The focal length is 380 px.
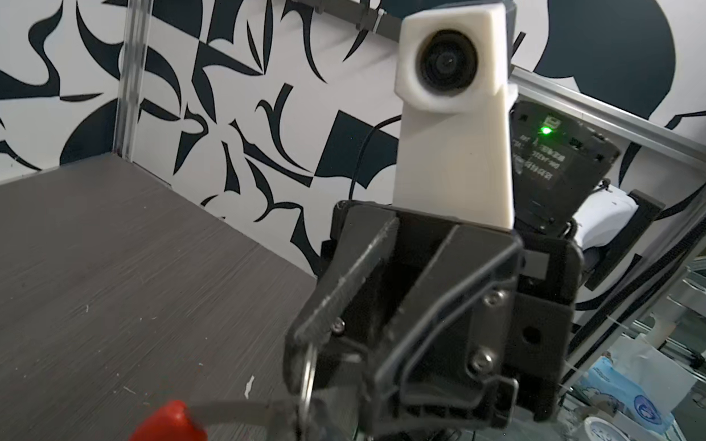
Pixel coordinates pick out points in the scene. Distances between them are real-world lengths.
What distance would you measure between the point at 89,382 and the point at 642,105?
0.811 meters

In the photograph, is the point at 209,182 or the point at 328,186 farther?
the point at 209,182

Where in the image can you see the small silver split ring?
[306,382]

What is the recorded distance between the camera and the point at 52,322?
44.8 cm

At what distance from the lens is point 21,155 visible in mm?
637

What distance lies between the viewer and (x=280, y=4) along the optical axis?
675 mm

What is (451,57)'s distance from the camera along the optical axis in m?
0.136

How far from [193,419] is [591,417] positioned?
2.517ft

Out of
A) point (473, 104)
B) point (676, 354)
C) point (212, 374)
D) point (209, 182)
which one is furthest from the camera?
point (676, 354)

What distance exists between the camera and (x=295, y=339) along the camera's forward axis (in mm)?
100

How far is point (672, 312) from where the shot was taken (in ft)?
2.156

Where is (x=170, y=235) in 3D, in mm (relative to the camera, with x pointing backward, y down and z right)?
(-680, 26, -346)

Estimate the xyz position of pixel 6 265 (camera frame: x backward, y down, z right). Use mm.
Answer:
(-480, 61, -496)

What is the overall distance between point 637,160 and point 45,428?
0.831 meters

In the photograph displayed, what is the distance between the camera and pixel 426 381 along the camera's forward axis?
0.440 ft

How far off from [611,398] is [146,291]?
0.811 meters

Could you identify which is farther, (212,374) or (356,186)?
(356,186)

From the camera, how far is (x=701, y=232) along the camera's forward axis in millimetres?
605
